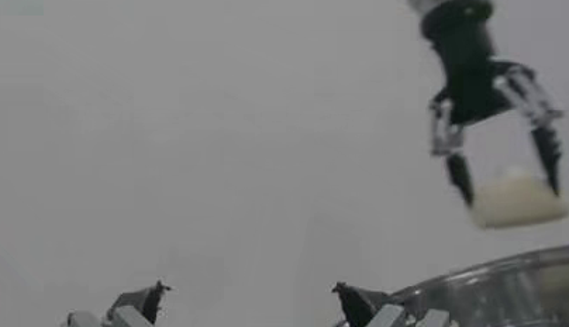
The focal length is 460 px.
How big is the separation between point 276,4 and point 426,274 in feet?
1.580

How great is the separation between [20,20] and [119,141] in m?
0.229

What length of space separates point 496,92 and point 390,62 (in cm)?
37.9

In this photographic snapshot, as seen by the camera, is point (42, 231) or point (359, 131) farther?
point (359, 131)

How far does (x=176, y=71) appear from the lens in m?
0.691

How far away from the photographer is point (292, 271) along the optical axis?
684mm

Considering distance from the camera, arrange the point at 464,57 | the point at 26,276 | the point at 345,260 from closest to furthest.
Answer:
1. the point at 464,57
2. the point at 26,276
3. the point at 345,260

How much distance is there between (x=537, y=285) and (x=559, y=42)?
0.573 m

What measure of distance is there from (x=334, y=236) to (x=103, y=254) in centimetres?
34.1

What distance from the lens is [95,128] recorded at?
645 mm

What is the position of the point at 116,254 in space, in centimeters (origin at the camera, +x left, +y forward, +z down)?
(23.7, 62.3, 12.8)

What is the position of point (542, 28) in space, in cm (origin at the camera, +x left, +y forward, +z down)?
(-45.9, 90.4, -23.9)

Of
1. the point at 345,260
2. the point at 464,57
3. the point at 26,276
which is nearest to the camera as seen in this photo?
the point at 464,57

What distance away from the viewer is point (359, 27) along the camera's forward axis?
78.8cm

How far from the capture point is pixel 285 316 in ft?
2.192

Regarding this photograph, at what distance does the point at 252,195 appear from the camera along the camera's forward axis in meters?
0.691

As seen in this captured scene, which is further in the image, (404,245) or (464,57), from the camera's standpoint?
(404,245)

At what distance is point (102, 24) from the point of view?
2.205 ft

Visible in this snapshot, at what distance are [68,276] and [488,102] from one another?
0.545 m

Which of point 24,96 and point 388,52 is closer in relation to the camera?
point 24,96

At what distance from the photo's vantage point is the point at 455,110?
44.8 cm

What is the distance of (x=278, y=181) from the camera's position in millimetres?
706

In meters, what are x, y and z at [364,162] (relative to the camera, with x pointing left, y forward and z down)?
(-0.121, 0.750, 0.000)
